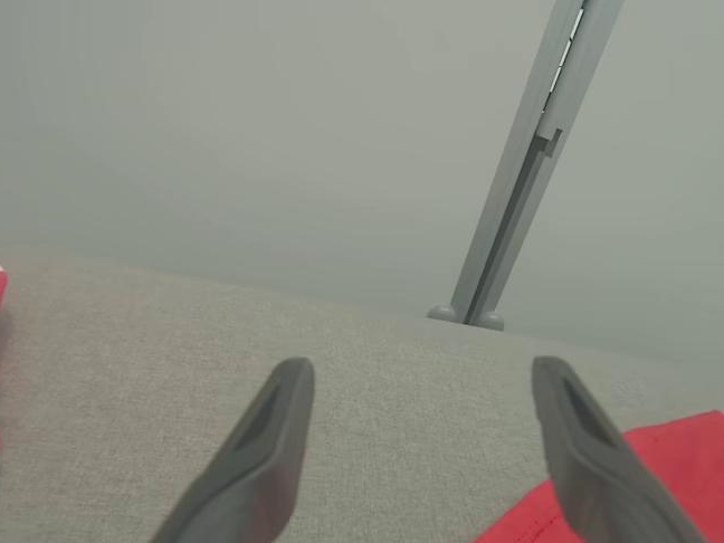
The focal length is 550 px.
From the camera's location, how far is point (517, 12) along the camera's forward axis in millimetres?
605

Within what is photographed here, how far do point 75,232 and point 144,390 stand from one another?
491mm

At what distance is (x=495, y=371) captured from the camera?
372 mm

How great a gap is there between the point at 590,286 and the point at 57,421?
26.76 inches

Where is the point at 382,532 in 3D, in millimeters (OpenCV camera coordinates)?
(8, 110, 221)

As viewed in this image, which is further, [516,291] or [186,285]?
[516,291]

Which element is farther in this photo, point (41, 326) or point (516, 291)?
point (516, 291)

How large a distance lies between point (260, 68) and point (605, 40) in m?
0.384

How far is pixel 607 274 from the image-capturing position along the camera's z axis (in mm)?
741

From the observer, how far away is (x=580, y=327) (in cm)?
77.8

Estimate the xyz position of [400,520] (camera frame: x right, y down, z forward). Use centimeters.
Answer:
(1.6, 10.8, 22.9)

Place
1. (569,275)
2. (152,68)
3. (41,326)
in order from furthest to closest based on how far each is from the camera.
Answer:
(569,275)
(152,68)
(41,326)

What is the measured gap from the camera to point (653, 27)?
2.019 feet

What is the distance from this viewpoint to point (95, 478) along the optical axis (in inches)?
8.76

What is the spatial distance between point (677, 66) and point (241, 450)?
725 millimetres

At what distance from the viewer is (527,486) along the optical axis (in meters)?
0.262

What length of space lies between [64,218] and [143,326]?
1.408 feet

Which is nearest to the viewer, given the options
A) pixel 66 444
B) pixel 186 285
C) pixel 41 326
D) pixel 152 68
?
pixel 66 444

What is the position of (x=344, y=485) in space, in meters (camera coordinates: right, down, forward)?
(-0.008, 0.096, 0.241)

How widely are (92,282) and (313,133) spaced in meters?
0.346

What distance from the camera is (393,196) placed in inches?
27.01

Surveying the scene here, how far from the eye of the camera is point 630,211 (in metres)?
0.703
